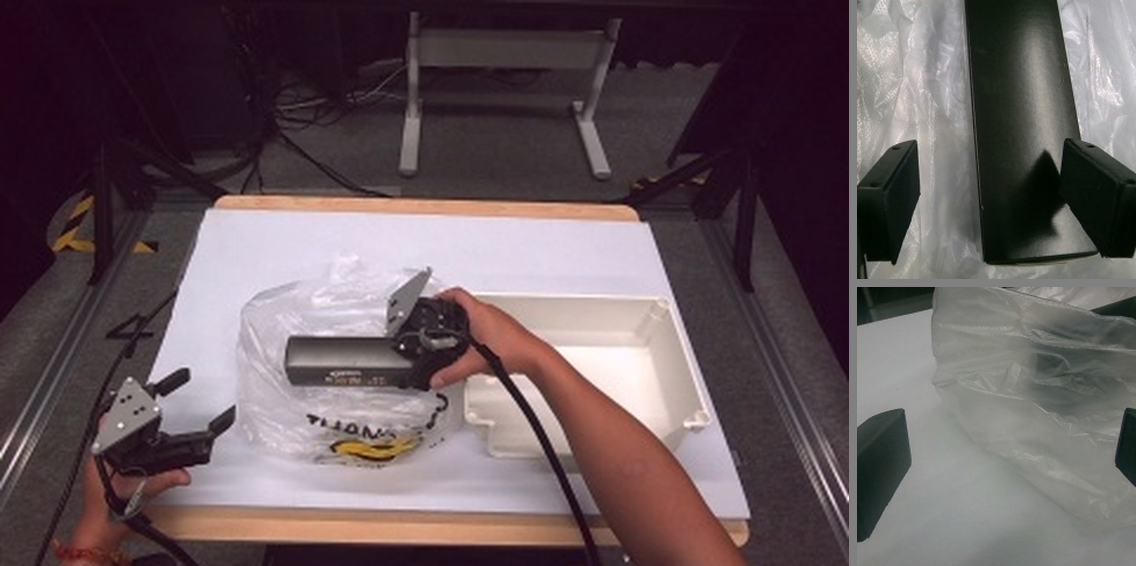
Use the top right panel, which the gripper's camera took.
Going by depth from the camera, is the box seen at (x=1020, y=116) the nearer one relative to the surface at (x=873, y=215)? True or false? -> false
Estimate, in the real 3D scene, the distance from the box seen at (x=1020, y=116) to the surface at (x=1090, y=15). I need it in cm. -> The distance is about 11.9 cm.
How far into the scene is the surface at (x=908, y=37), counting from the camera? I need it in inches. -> Depth: 6.2 in.
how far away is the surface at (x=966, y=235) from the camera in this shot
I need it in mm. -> Roughly 145 mm from the viewpoint.
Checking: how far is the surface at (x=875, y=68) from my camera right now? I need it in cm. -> Its depth is about 12.3 cm.
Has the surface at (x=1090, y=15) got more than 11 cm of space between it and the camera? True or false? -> true
